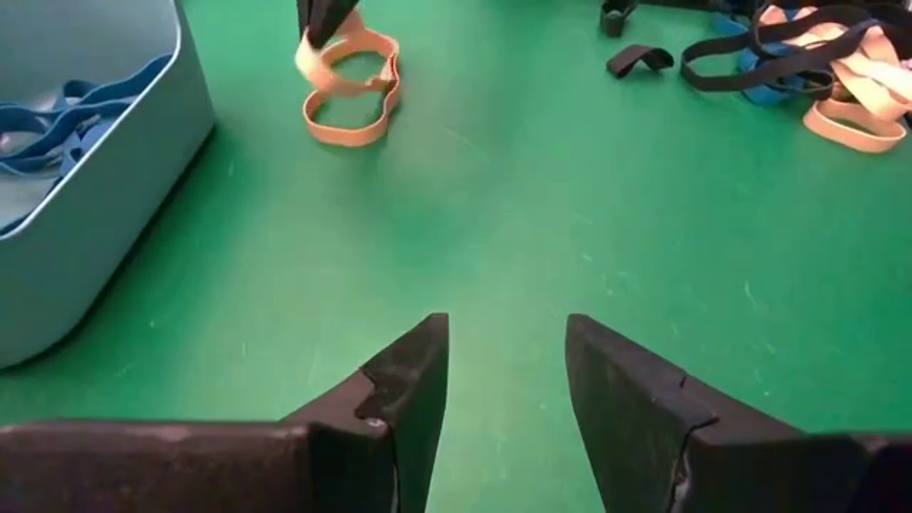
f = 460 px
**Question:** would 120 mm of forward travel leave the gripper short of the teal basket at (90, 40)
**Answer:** yes

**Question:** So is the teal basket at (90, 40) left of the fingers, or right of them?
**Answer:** That's left.

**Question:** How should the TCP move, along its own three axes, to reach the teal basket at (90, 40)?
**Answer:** Go 289 mm to the left, 94 mm up and 282 mm forward.

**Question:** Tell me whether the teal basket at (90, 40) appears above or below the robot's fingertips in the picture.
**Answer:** The teal basket at (90, 40) appears above the robot's fingertips in the picture.

